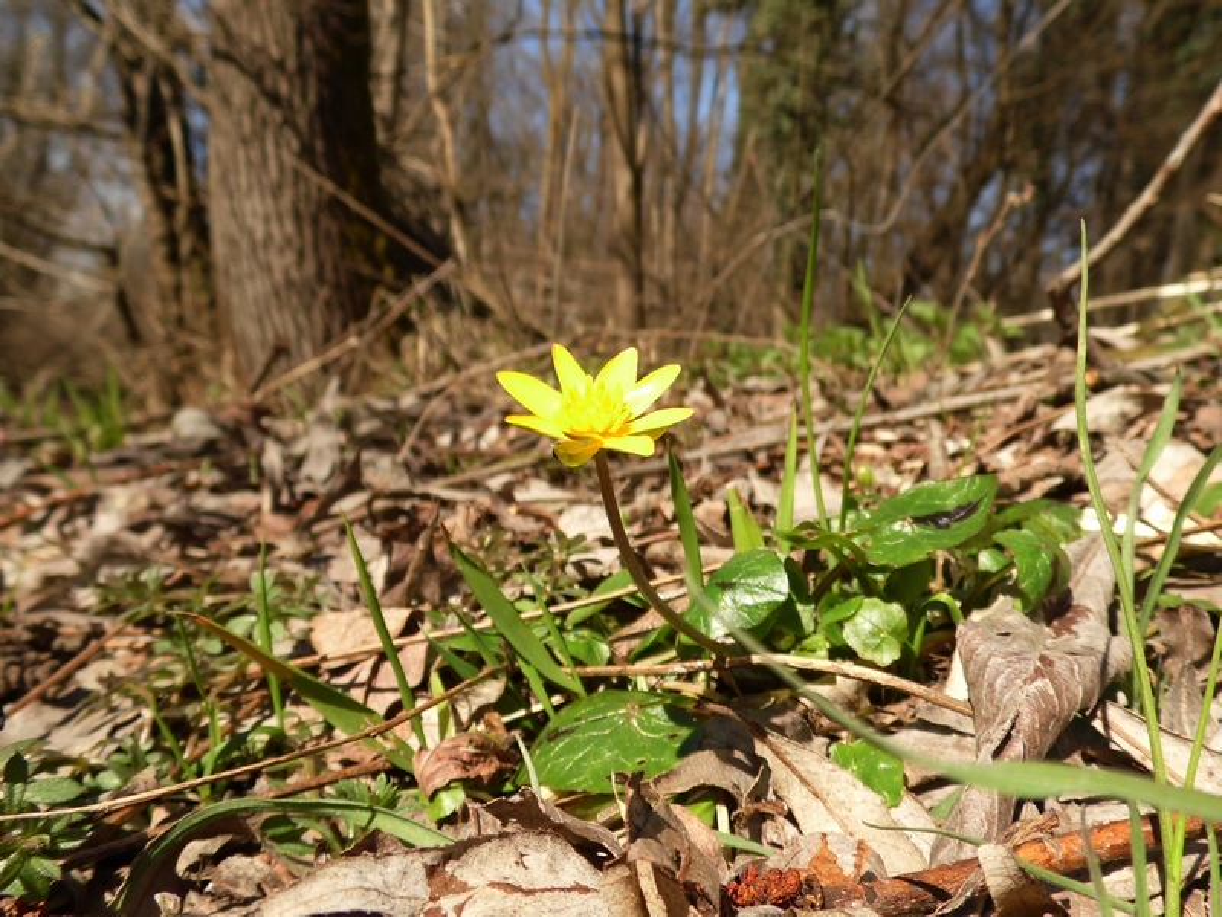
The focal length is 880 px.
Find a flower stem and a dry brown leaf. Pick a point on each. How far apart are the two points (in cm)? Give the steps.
Flower stem: at (640, 570), depth ≈ 14.1 cm
Dry brown leaf: at (1033, 682), depth ≈ 15.2 cm
Offset in the image plane ≈ 7.1 cm
Depth offset = 15.2 - 14.1 = 1.1 cm
Distance = sqrt(offset in the image plane^2 + depth offset^2) = sqrt(7.1^2 + 1.1^2) = 7.2 cm
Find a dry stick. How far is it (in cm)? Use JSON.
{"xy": [787, 662], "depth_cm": 16.6}
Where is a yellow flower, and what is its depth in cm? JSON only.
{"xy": [594, 407], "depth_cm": 14.4}
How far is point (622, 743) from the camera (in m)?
0.16
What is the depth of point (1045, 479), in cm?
23.6
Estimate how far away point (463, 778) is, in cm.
17.1
